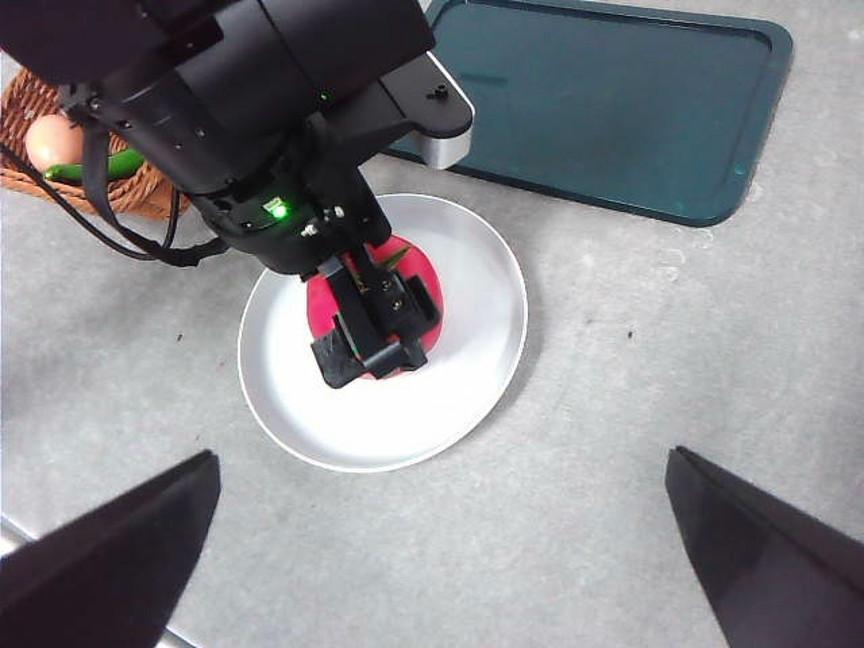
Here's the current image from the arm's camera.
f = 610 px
To line the hand up with the green pepper at (124, 165), how far left or right, and how far up or down?
Left: 9.4 inches, up: 0.6 inches
Give the distance from the end effector fingertips to the plate at (446, 393).
About 9.3 inches
How far forward must the end effector still travel before its fingertips draw even with the green pepper at (124, 165)?
About 14.5 inches
